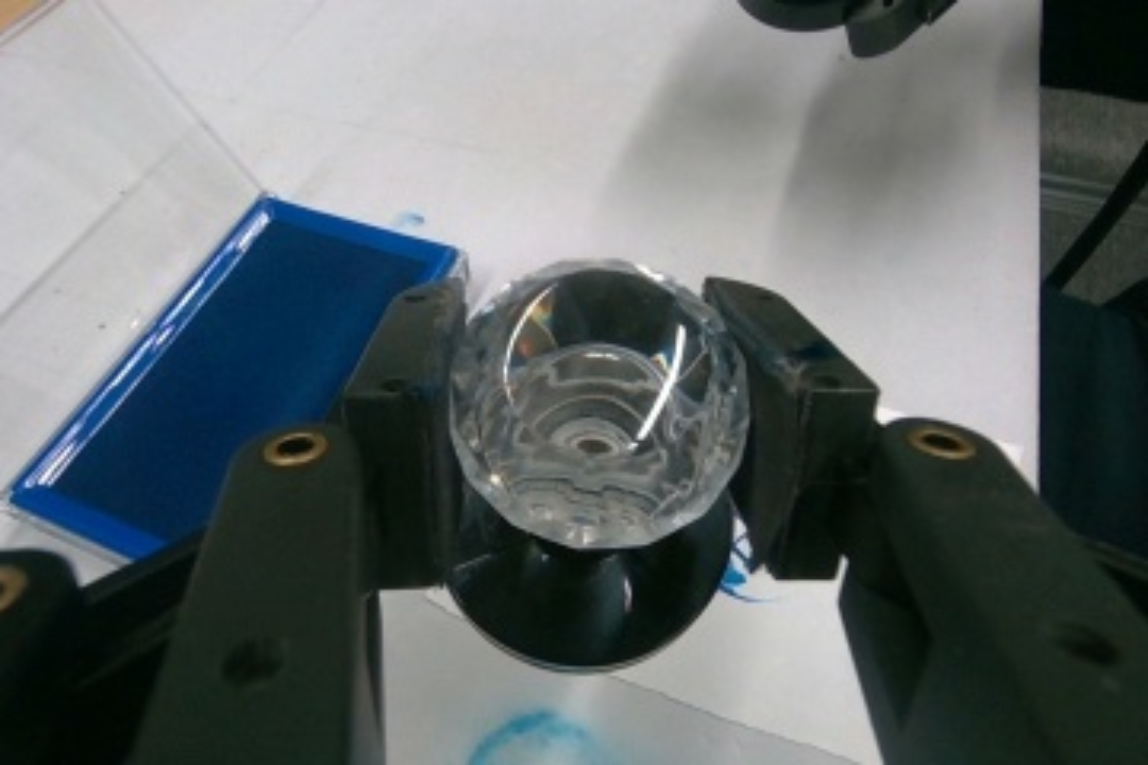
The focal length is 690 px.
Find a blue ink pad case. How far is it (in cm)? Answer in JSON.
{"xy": [237, 368], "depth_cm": 22.1}
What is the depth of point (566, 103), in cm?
30.6
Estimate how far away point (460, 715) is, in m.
0.177
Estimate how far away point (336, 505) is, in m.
0.067
